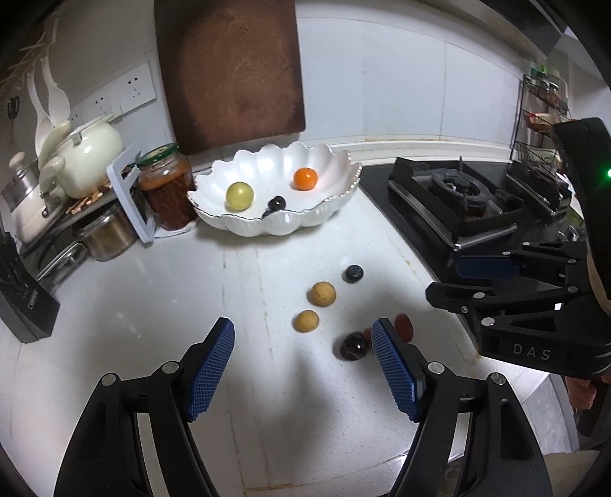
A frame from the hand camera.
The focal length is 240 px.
### To centre the sauce jar in a zoomed-in view, which direction should the image itself be dragged, left or right?
Right.

### To set a sponge in the opposite half of the image from the sauce jar, should the robot put it in the right or left half?
Right.

